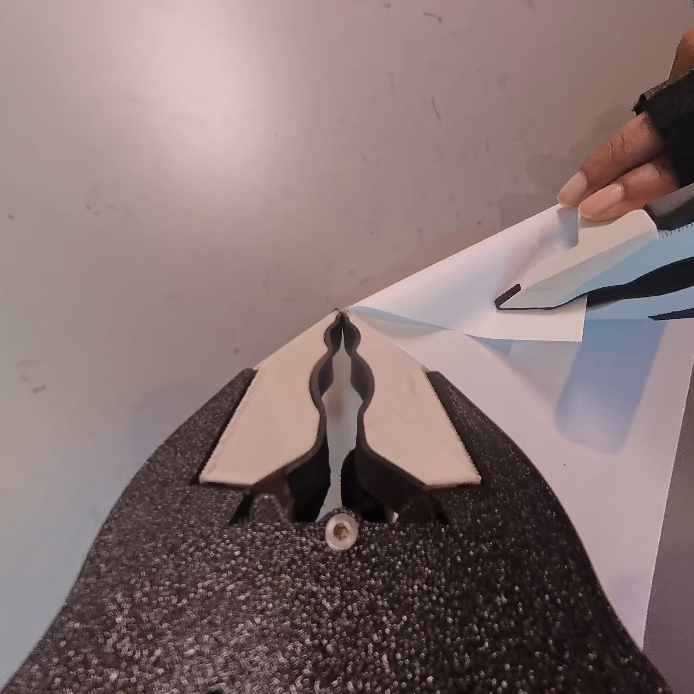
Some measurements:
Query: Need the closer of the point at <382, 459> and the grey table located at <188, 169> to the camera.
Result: The point at <382, 459>.
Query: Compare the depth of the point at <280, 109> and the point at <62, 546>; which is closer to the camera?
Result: The point at <62, 546>.
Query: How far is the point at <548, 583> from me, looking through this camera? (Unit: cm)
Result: 4.8 centimeters.
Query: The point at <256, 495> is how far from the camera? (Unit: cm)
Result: 6.2 centimeters.
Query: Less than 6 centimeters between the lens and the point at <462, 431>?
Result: No.
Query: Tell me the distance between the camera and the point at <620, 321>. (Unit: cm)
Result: 17.8 centimeters.
